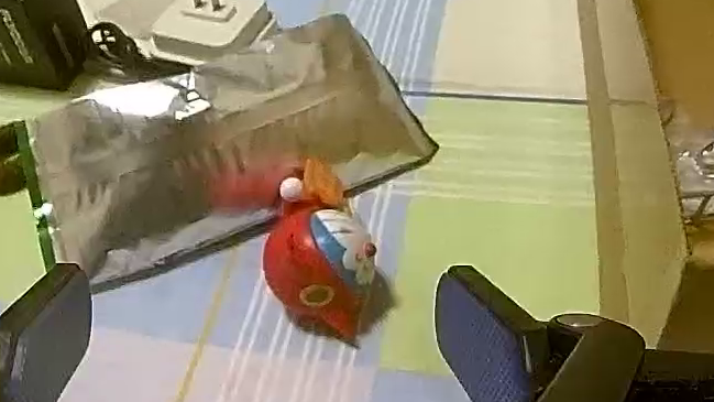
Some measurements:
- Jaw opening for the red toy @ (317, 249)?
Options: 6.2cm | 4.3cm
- 4.3cm
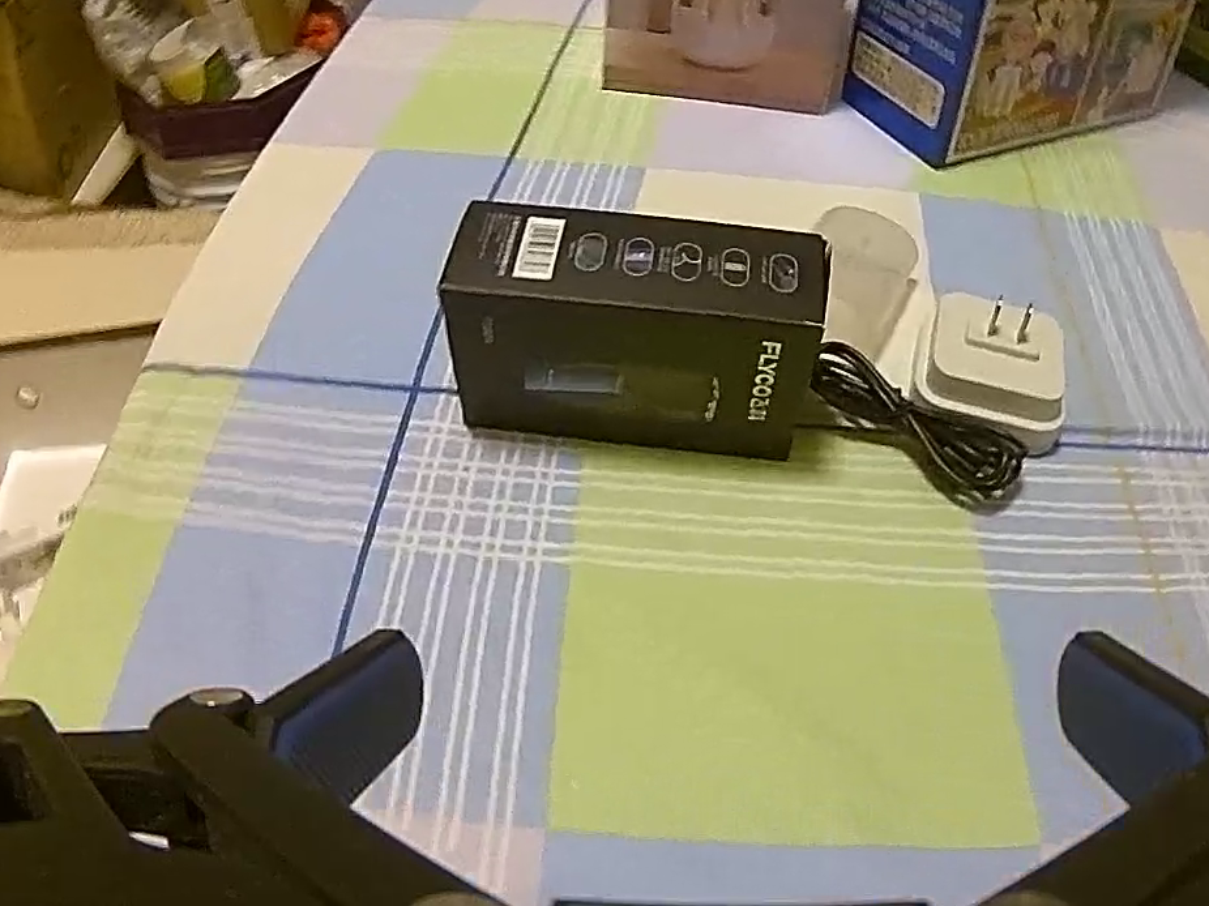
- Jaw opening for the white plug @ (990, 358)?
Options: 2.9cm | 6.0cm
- 6.0cm
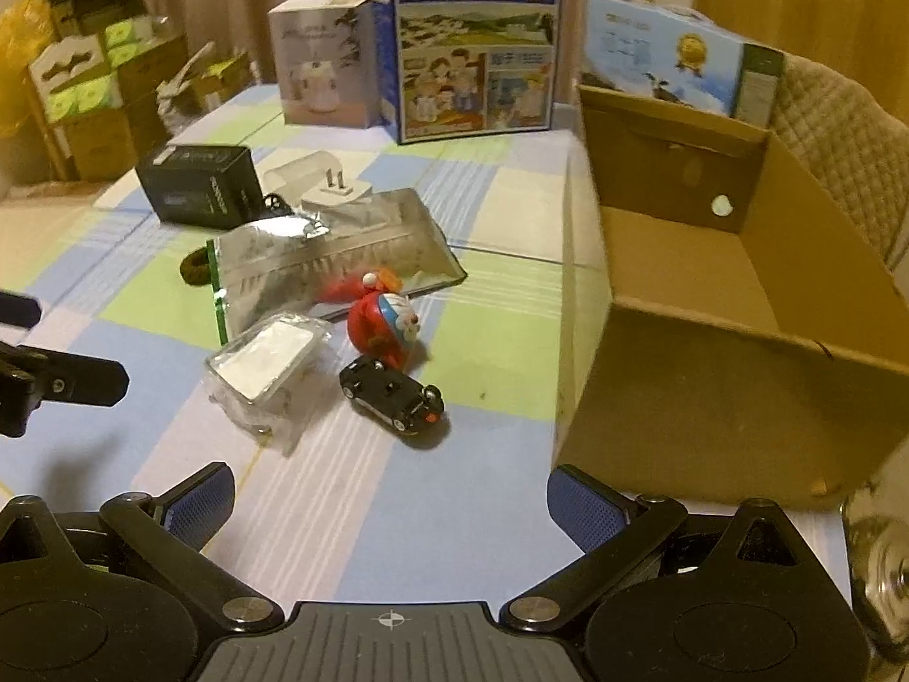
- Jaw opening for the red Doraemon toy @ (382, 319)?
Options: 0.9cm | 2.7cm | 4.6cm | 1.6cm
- 4.6cm
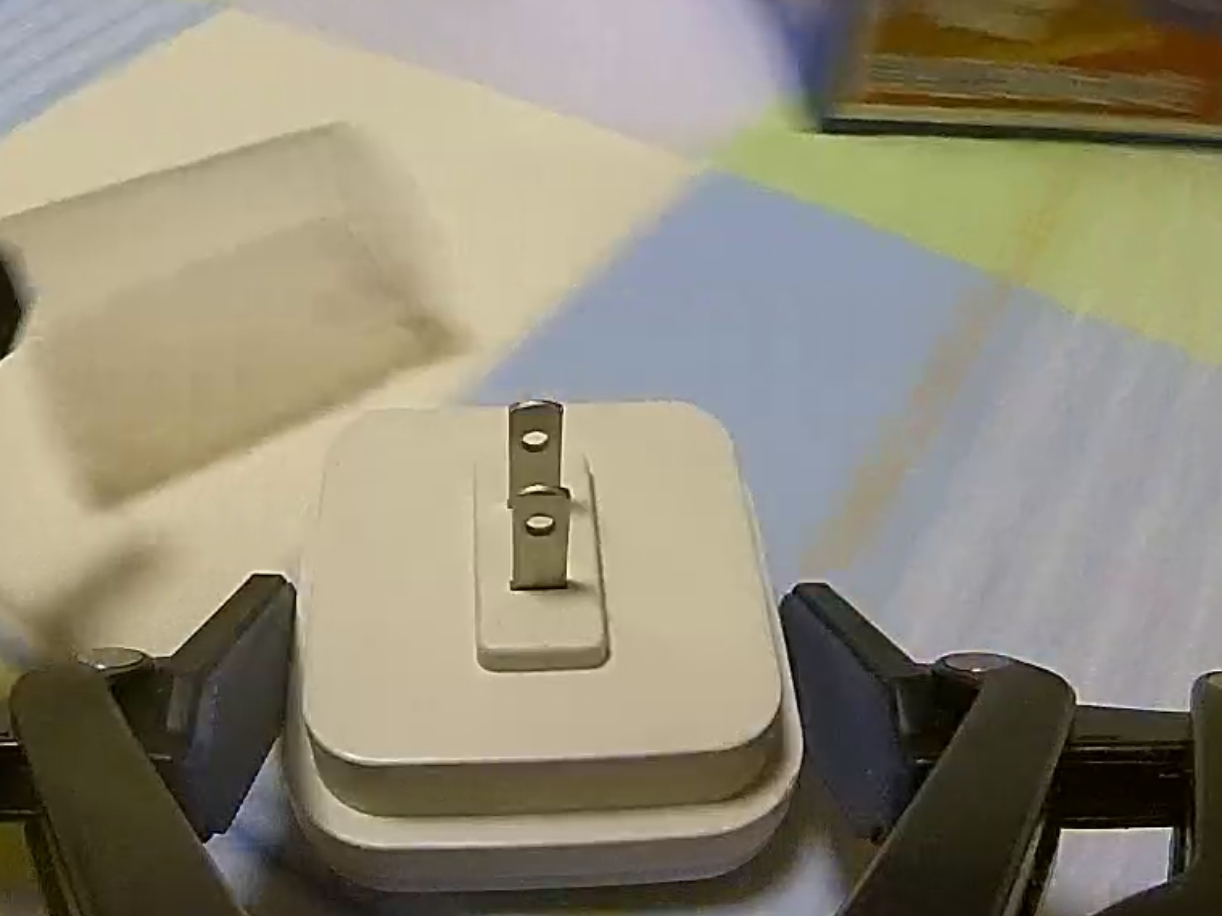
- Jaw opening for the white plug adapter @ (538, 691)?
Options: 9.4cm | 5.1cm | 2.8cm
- 5.1cm
